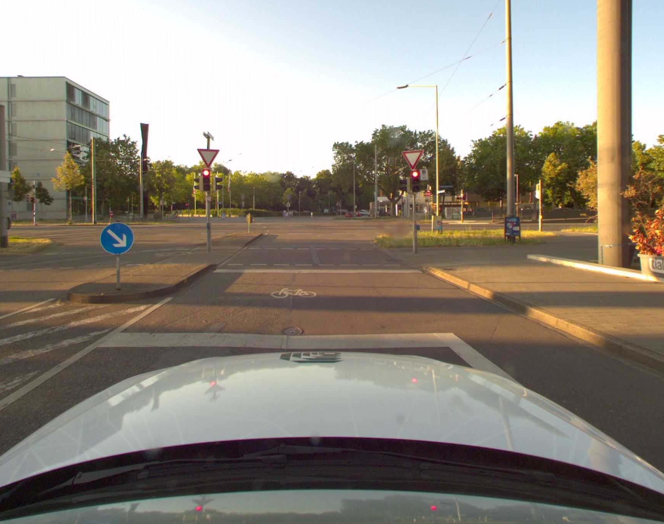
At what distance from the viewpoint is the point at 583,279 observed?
323 inches

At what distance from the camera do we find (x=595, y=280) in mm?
8075

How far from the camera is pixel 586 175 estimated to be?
1071cm

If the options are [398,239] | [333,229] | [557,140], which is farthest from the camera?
[557,140]

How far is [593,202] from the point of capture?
36.0 feet

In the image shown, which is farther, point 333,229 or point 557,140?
point 557,140

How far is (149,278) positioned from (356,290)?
4071 mm

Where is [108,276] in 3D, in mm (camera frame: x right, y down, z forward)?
(-5178, 326, 8350)

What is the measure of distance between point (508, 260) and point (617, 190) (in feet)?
10.1

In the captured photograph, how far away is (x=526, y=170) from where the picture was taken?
6720 centimetres

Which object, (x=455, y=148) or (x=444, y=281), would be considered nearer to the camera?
(x=444, y=281)

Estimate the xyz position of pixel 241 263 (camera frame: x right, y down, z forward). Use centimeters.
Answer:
(-282, 4, 1141)

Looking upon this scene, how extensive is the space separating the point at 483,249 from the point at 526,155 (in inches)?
2242

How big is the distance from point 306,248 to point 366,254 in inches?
125

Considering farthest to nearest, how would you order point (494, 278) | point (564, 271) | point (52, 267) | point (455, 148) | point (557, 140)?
point (557, 140) > point (455, 148) > point (52, 267) > point (564, 271) > point (494, 278)

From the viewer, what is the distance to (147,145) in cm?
6630

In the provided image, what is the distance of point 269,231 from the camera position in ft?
88.3

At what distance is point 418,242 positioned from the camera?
1724 centimetres

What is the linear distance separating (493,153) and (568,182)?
2349 inches

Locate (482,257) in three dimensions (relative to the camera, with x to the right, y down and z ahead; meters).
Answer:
(4.71, -0.18, 12.29)

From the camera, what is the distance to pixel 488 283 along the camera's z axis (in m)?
7.81

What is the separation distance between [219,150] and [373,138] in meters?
57.0

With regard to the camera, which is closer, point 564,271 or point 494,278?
point 494,278
